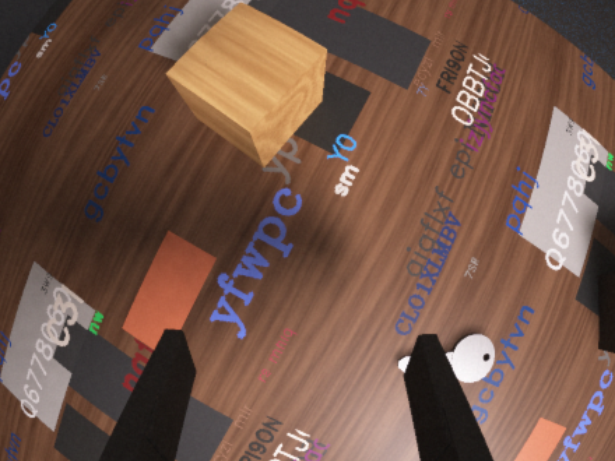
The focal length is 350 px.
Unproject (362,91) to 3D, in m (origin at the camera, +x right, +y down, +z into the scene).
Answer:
(0.027, -0.067, 0.157)

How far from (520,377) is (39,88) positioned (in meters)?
0.317

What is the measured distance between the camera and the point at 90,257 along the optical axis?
5.80 inches

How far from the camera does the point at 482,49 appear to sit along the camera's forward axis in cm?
16.2

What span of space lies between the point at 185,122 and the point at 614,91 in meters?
0.275

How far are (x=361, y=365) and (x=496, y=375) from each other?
0.230 ft

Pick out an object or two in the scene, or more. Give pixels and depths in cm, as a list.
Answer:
- cube (252, 80): 11.2 cm
- key (467, 358): 14.1 cm

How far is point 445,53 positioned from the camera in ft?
0.527

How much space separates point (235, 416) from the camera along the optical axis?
140mm

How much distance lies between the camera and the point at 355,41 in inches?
6.31

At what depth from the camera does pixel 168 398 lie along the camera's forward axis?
0.076 metres

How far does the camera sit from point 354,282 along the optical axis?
0.483 feet

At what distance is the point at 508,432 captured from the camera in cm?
13.9

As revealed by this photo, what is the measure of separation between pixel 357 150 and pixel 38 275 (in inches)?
6.93

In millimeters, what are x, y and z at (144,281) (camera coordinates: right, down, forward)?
(-74, 23, 146)
